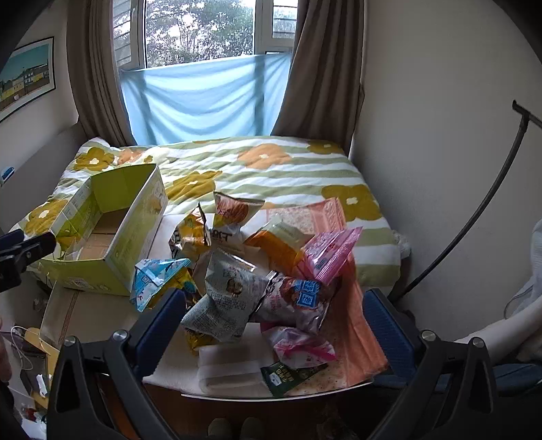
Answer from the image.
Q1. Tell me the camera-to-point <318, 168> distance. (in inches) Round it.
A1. roughly 40 in

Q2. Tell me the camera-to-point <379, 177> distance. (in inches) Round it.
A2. roughly 41 in

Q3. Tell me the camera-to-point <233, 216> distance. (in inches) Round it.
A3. roughly 16 in

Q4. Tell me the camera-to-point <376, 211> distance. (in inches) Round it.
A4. roughly 30 in

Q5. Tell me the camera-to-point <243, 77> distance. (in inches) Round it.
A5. roughly 49 in

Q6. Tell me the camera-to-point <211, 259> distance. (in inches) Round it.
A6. roughly 10 in

